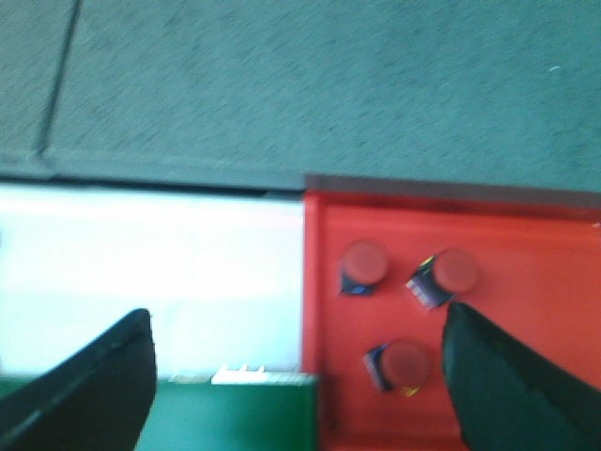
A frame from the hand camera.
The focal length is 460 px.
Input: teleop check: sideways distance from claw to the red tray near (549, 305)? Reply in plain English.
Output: Estimate: 23.7 cm to the right.
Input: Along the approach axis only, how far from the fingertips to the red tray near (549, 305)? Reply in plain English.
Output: Around 29.2 cm forward.
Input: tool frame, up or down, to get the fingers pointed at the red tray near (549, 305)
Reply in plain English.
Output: Move the gripper down.
